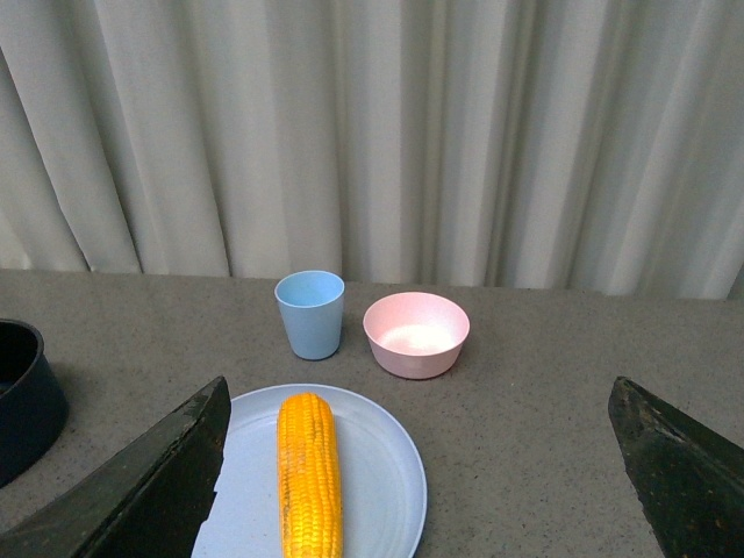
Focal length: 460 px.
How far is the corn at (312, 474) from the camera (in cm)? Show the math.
Physical size ≈ 4.7 cm
Endpoints: (277, 476), (339, 474)
Apparent size = √((339 − 277)² + (476 − 474)²) = 62 px
Distance from the camera = focal length × physical size ÷ apparent size = 460 × 4.7 ÷ 62 = 34.9 cm
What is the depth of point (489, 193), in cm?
61.8
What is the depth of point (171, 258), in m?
0.694
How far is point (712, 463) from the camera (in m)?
0.073
